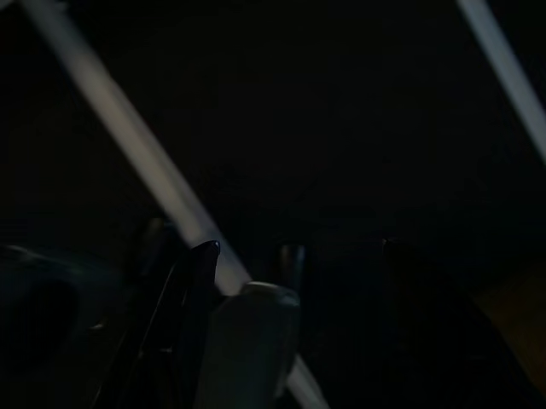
What's the distance to the point at [507, 113] from the camera position? Measure in cm. Just the number.
Answer:
61.9
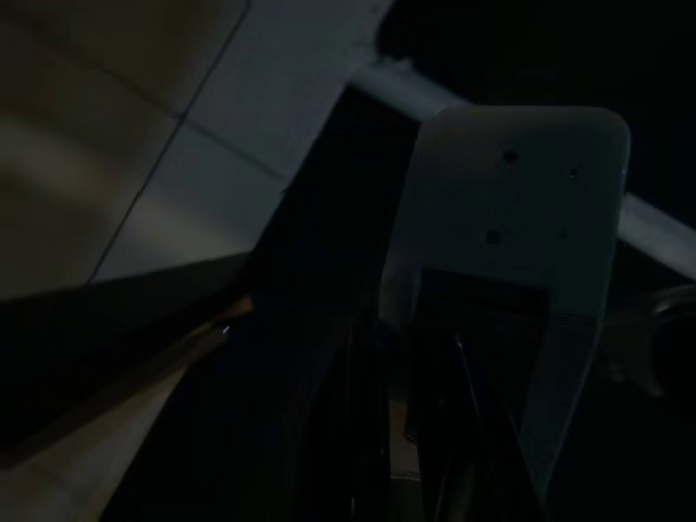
What's the distance to the point at [539, 413] from the camera position? Measure in cm. Just the number.
Answer:
9.5
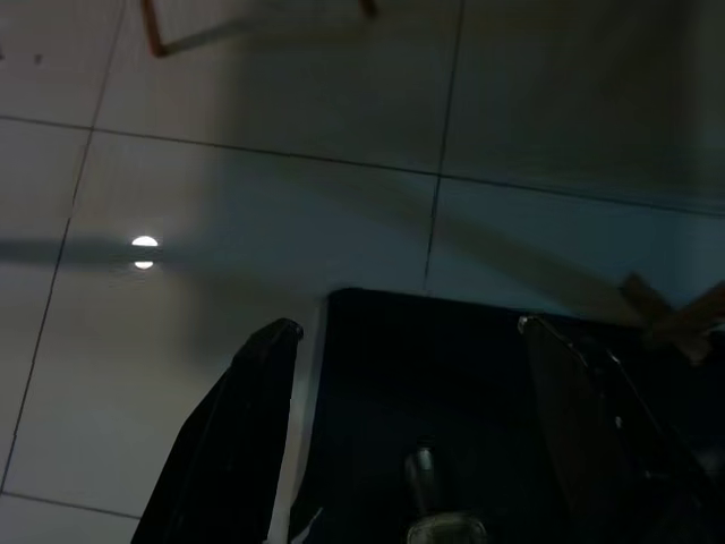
What's the distance to the point at [142, 295] from the camera position? Measure in cm. Just the number.
Answer:
68.0
